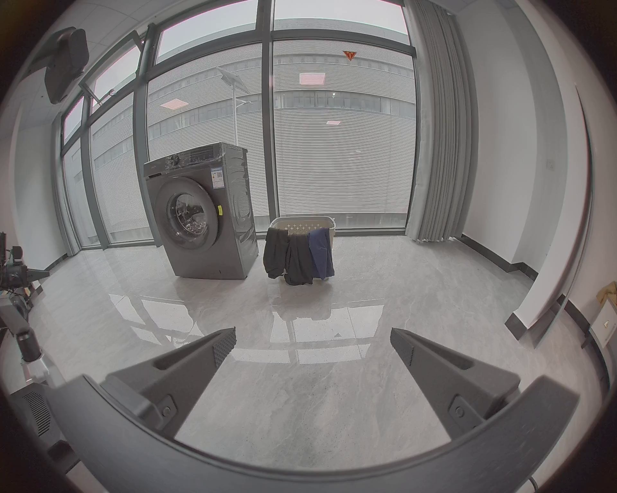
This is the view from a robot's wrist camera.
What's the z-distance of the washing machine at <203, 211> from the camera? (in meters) I'd estimate 0.89m.
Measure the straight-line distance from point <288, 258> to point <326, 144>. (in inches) The distance is about 46in.
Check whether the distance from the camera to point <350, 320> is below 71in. Yep
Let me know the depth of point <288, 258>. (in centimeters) Close to 93cm.
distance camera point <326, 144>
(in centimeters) That's 141cm.
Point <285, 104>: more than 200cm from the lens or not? Nope
